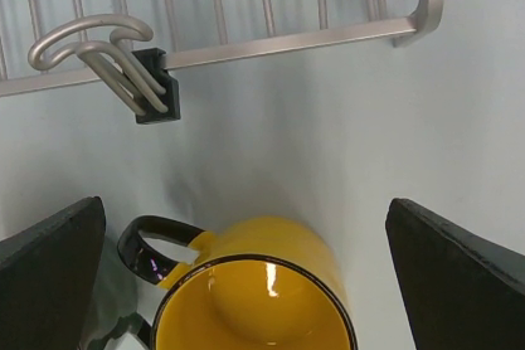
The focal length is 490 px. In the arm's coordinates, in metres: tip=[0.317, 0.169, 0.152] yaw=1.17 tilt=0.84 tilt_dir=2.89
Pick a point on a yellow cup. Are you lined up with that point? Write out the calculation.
Yellow cup: pixel (252, 341)
Where the gripper would land, going straight down: (287, 168)
Error right in the picture ≈ -0.020 m
Error up in the picture ≈ -0.097 m
Picture right, in the arm's axes = (cos(yaw), sin(yaw)) = (cos(1.17), sin(1.17)) = (0.390, 0.921)
Picture up, in the arm's axes = (-sin(yaw), cos(yaw)) = (-0.921, 0.390)
Move = error right · picture right + error up · picture up = -0.020 · (0.390, 0.921) + (-0.097) · (-0.921, 0.390) = (0.082, -0.056) m
Goal = tip + move = (0.317, 0.169) + (0.082, -0.056) = (0.399, 0.113) m
Length of the move = √(0.082² + (-0.056)²) = 0.099 m
Lined up (within 0.02 m)? 0.099 ≥ 0.02, so no
